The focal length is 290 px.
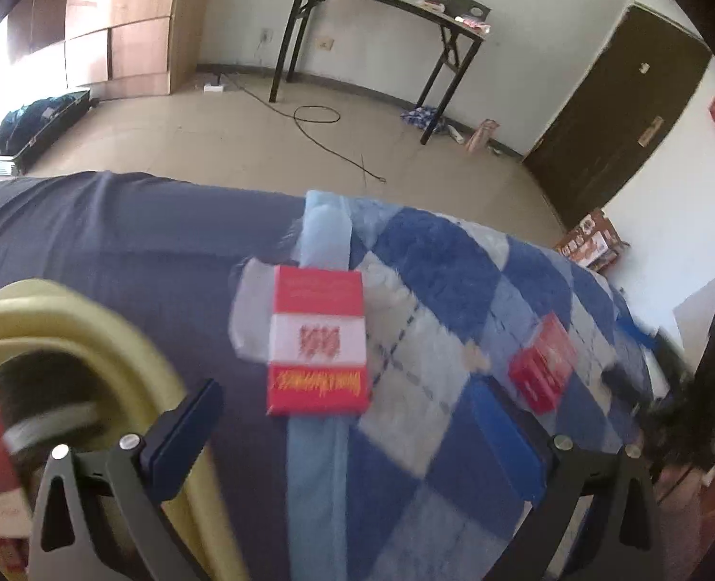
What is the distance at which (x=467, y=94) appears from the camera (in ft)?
4.92

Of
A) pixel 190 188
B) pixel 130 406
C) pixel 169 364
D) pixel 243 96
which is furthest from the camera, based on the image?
pixel 243 96

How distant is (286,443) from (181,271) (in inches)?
4.69

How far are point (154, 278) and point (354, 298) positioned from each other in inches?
4.89

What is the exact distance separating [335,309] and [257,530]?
13.2 centimetres

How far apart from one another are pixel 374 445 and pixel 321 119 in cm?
140.5

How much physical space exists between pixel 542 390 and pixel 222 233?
0.26m

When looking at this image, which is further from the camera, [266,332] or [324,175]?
[324,175]

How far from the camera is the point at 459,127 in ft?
5.64

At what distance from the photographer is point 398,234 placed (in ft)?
0.71

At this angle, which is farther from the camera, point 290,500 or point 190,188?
point 190,188

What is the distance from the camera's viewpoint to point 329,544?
0.11 m

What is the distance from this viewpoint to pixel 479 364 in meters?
0.20

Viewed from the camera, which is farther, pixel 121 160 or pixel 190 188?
pixel 121 160

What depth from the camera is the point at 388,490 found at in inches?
5.49

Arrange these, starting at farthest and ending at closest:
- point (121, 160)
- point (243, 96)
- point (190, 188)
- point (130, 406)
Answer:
point (243, 96) → point (121, 160) → point (190, 188) → point (130, 406)

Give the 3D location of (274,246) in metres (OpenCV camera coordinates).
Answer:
(-0.054, -0.029, 0.185)

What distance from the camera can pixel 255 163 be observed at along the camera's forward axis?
0.92 metres

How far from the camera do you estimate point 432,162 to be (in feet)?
4.41

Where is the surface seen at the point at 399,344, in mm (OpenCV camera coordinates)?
(27, 34, 183)

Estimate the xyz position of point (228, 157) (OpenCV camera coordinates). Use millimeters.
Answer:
(-454, -480, 895)

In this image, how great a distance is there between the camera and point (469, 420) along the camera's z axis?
0.570ft

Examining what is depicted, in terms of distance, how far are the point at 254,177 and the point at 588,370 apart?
3.267 ft
